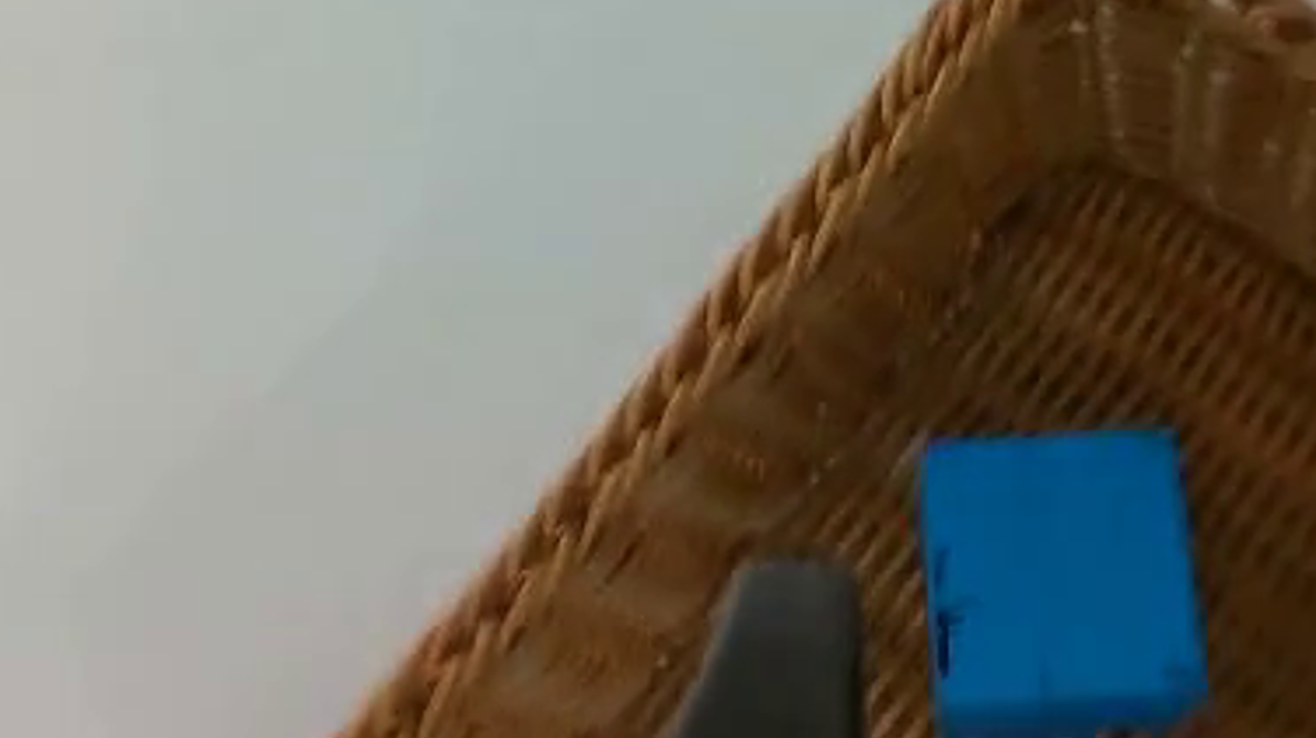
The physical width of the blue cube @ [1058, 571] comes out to 0.048 meters.
